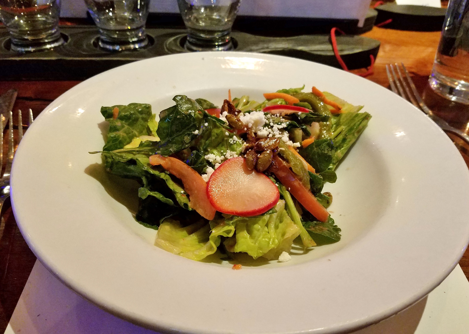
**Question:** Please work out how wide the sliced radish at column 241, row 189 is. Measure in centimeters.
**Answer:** about 3.9 centimeters

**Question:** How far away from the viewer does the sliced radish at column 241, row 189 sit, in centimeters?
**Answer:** about 21.5 centimeters

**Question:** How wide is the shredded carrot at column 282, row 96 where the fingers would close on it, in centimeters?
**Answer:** about 0.4 centimeters

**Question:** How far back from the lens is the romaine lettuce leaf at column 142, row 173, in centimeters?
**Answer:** about 22.5 centimeters

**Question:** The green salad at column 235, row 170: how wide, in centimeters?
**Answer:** about 13.5 centimeters

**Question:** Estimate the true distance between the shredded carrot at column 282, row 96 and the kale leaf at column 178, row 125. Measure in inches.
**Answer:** about 3.6 inches

